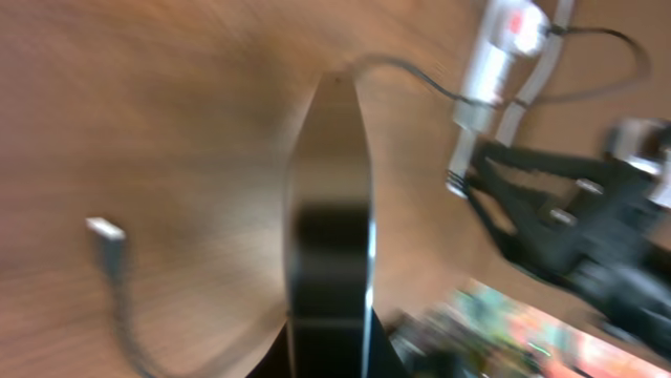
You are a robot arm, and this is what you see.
> Please tell me the depth of the point at 99,343 as seen from the camera.
7.7in
> Where along the depth axis is the point at 391,260, counting from the camera?
17.9in
> In this picture, how far from the camera is the point at 375,16?
10.8in
